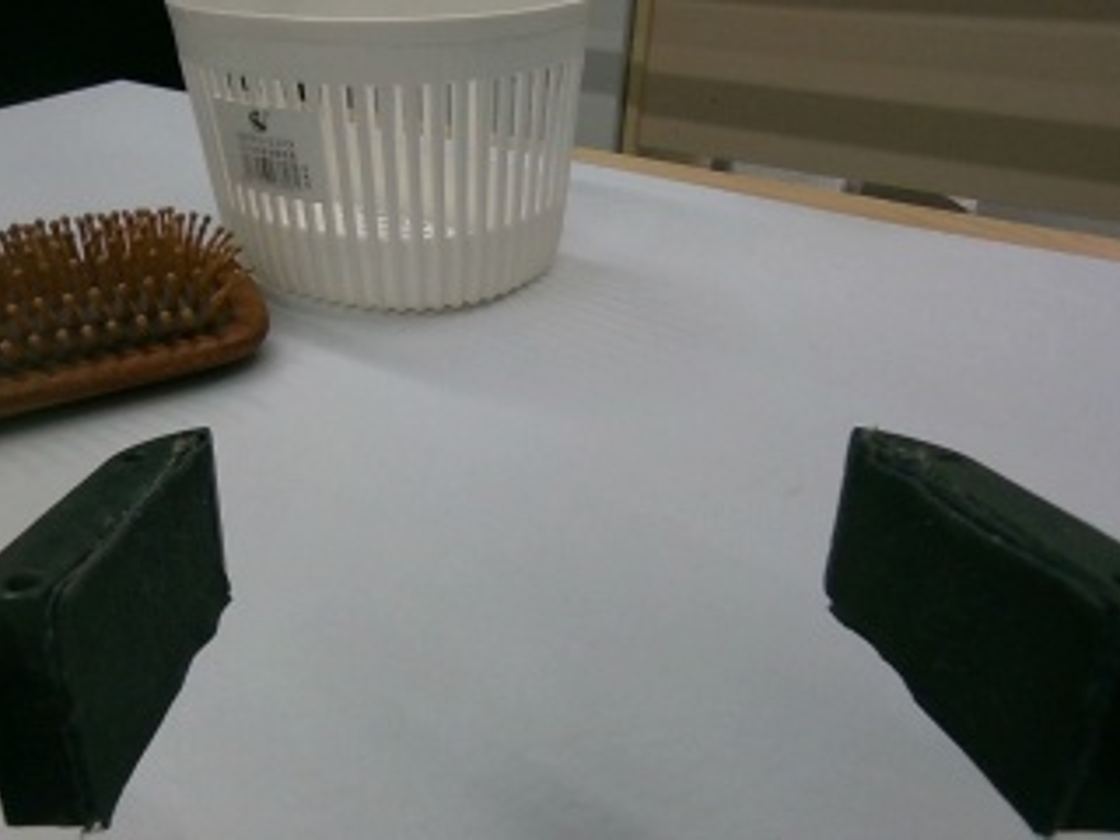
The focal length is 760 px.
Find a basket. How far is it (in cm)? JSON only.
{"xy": [390, 106], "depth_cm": 23.5}
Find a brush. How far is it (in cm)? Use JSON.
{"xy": [64, 309], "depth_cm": 22.8}
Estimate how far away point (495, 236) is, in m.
0.27
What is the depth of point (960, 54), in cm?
112.0
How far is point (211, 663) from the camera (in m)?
0.16
